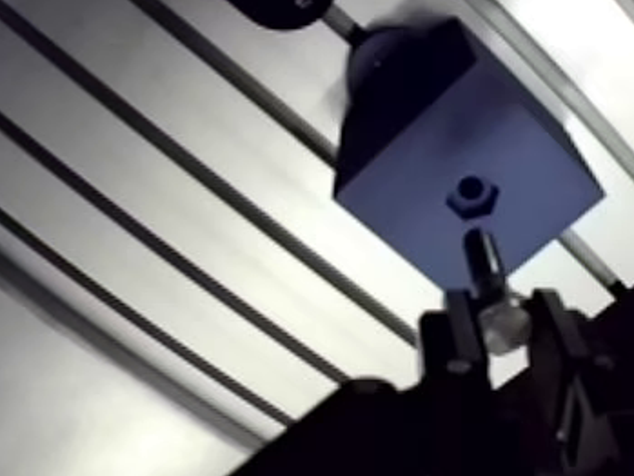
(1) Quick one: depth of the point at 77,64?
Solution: I'd estimate 31.7 centimeters.
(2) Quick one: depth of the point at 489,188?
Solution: I'd estimate 25.9 centimeters.
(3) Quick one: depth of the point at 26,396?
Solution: I'd estimate 41.5 centimeters.
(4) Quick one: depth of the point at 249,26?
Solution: I'd estimate 29.8 centimeters.
